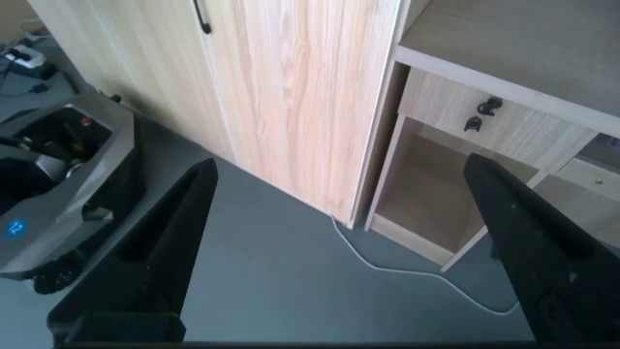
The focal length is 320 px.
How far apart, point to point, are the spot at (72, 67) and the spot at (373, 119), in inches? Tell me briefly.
Straight line: 53.5 inches.
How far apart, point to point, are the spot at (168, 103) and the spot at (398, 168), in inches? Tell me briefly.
Straight line: 28.4 inches.
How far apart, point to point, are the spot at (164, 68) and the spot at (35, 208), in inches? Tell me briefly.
Straight line: 18.9 inches.
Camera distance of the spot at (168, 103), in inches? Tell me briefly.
Looks like 37.8 inches.
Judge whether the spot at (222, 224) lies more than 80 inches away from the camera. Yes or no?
No
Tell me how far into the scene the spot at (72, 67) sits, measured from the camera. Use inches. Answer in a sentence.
Its depth is about 51.3 inches.
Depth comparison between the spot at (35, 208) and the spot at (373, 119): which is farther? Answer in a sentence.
The spot at (35, 208) is the farther one.
